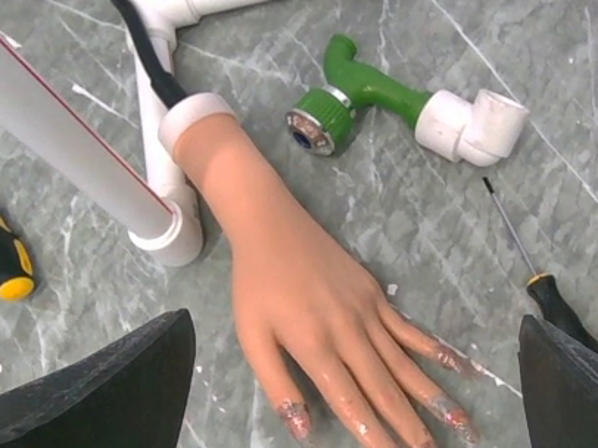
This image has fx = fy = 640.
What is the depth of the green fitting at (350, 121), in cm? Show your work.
Real span ≈ 6.5 cm
Edge pixels: (331, 154), (380, 71)
Span in the image = √((380 − 331)² + (154 − 71)²) = 96 px
Depth = focal length × real span ÷ span in the image = 640 × 6.5 ÷ 96 = 43.3 cm
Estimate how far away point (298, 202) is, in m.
0.39
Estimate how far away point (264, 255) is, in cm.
35.8
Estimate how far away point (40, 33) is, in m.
0.49
